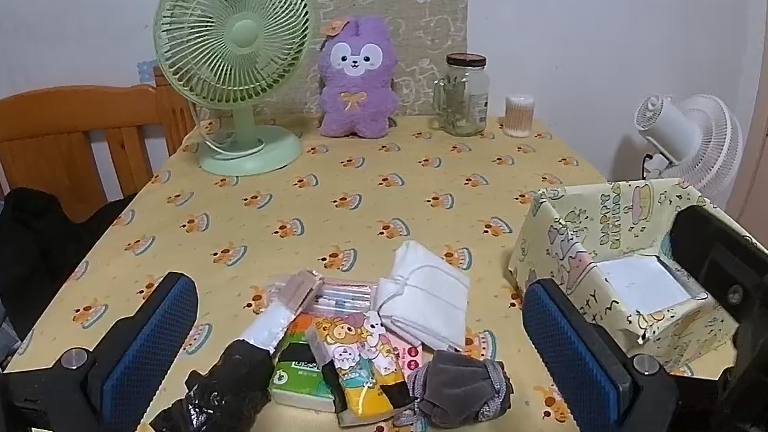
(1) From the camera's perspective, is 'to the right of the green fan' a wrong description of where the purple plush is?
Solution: no
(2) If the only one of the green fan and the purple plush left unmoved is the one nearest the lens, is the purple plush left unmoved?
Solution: no
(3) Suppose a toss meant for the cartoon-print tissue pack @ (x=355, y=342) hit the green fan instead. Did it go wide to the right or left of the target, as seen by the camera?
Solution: left
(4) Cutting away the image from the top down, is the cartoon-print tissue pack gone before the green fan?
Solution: no
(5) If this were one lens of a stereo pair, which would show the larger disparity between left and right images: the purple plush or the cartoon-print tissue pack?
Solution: the cartoon-print tissue pack
